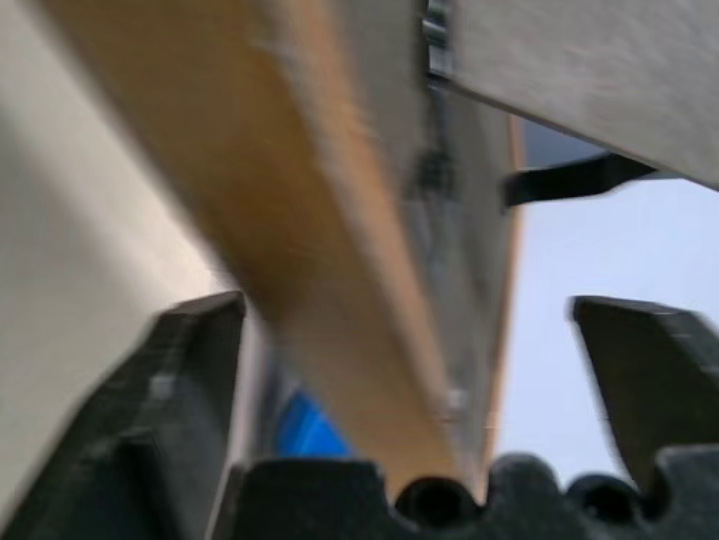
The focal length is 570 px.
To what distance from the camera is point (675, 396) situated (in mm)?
74

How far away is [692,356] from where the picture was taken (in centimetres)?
7.1

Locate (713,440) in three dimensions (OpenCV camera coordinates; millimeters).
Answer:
(43, 21, 66)

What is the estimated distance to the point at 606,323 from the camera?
98 millimetres

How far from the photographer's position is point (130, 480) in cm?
6.3

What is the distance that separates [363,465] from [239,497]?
0.042 feet

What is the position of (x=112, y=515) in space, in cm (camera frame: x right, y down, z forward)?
(-2.7, 2.7, 6.1)

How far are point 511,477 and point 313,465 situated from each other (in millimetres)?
20

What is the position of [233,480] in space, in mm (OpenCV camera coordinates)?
(-12, 21, 55)

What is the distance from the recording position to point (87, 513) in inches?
2.27

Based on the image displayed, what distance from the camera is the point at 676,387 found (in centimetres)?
7.4

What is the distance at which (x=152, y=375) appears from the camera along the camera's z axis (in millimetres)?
71

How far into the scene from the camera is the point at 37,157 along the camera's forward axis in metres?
0.206

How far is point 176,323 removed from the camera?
0.268 ft
